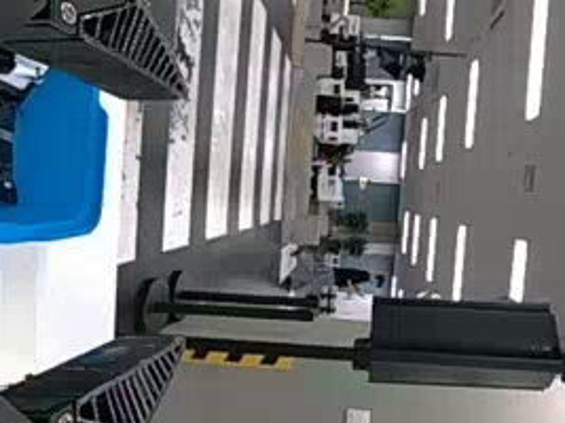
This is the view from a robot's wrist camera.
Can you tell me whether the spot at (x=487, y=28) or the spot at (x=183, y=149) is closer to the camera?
The spot at (x=183, y=149).
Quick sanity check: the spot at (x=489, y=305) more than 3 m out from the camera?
No.
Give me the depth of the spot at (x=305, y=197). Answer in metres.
6.97 m.
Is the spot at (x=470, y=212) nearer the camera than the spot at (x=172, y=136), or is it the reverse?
The spot at (x=172, y=136).
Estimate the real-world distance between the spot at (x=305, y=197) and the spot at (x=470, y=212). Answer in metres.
2.43 m.
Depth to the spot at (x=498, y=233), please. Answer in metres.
4.73 m.
